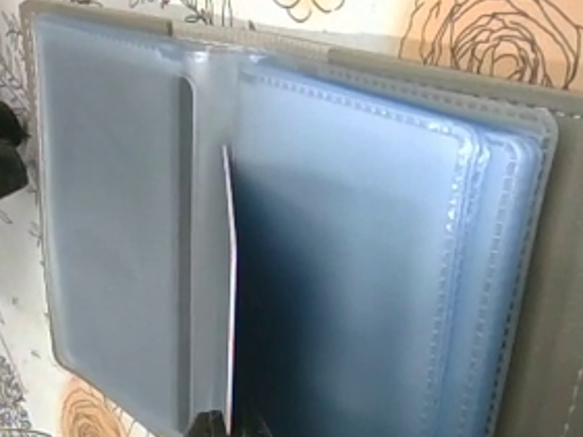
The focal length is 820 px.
Operator: From the camera's viewpoint, is the spot at pixel <432, 247> closer in than the spot at pixel <50, 137>? (Y/N)
Robot: Y
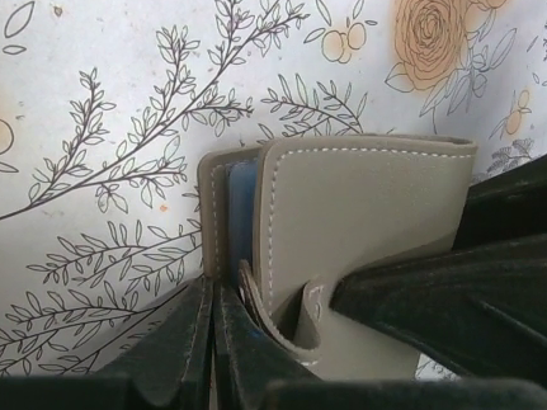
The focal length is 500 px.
Operator: From the camera's viewpoint, is the spot at pixel <468, 28> closer in than the spot at pixel <125, 133>? (Y/N)
Robot: N
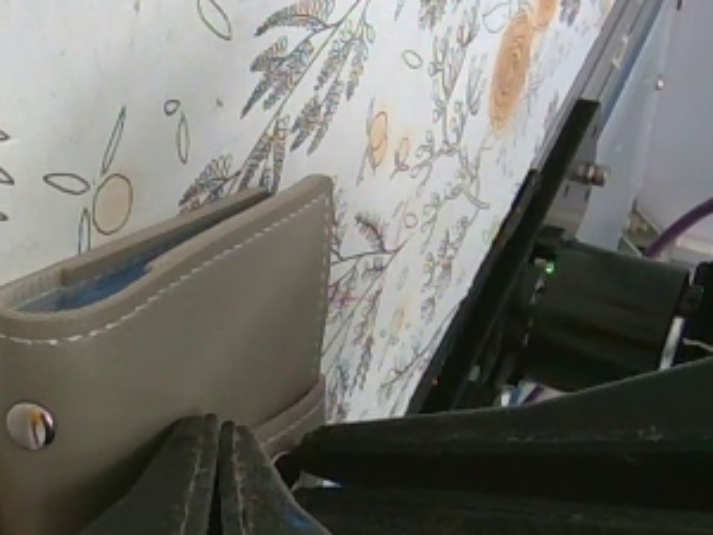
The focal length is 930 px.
Operator: From the camera's viewpoint, is the spot at pixel <573, 105> closer in than the spot at pixel <34, 310>? (Y/N)
Robot: N
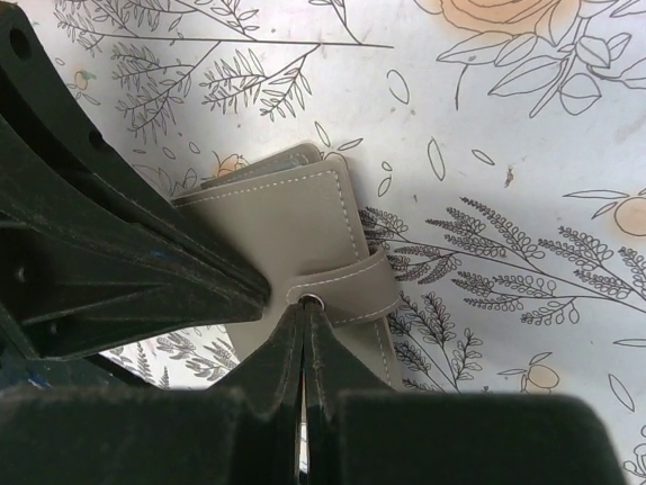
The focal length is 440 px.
Operator: From the camera's viewpoint, is the spot at pixel <630, 405> closer in than the spot at pixel <52, 212>? (Y/N)
Robot: N
